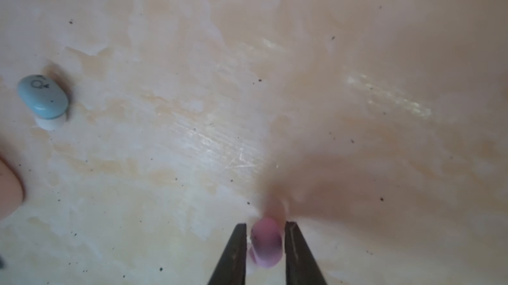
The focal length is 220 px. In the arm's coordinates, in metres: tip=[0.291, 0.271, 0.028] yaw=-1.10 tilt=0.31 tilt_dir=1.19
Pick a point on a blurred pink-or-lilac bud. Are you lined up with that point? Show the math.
Blurred pink-or-lilac bud: pixel (266, 243)
Going straight down, the gripper lands at: (265, 234)
Error right in the picture ≈ 0.000 m
Error up in the picture ≈ -0.002 m
Picture right, in the arm's axes = (cos(yaw), sin(yaw)) = (cos(-1.10), sin(-1.10)) = (0.454, -0.891)
Picture up, in the arm's axes = (-sin(yaw), cos(yaw)) = (0.891, 0.454)
Move = error right × picture right + error up × picture up = 0.000 × (0.454, -0.891) + (-0.002) × (0.891, 0.454) = (-0.002, -0.001) m
New position = tip + move = (0.291, 0.271) + (-0.002, -0.001) = (0.289, 0.270) m
Length of the move = √((-0.002)² + (-0.001)²) = 0.002 m
Lined up (within 0.02 m)? 0.002 < 0.02, so yes
